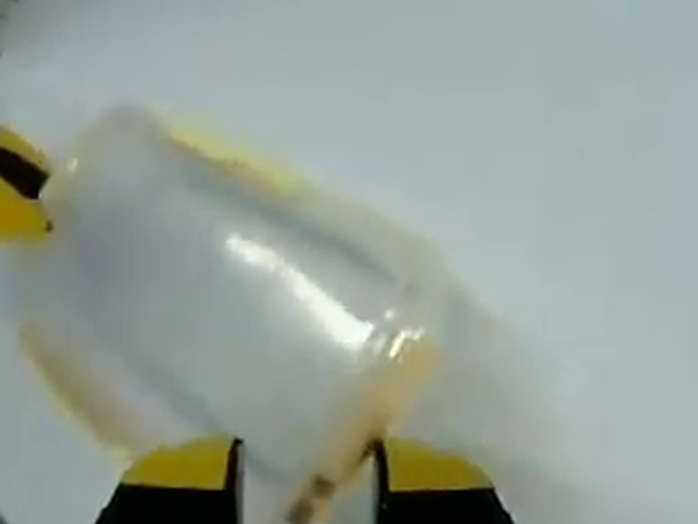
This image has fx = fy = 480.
is the spot at column 164, row 484 nearer to camera compared to the spot at column 123, row 386
True or false? -> True
is the spot at column 14, row 155 nearer to camera compared to the spot at column 137, row 168
True or false? -> True
is the spot at column 121, row 227 nearer to camera compared to the spot at column 427, row 182
True or false? -> False
i need the depth for the spot at column 300, row 402
Reply in plain English. -> The spot at column 300, row 402 sits about 20.3 cm away.
How much is the distance from the spot at column 300, row 402 to the spot at column 121, row 227? Reply in plain English. -> ~15.3 cm
Find the real distance, not the image one, between the spot at column 137, row 168 and the spot at column 164, row 484. Reply in plain English. -> Estimated: 23.8 cm.
Find the distance between the spot at column 427, row 182 and the spot at column 123, row 386. Reply in plain English. -> roughly 18.8 cm
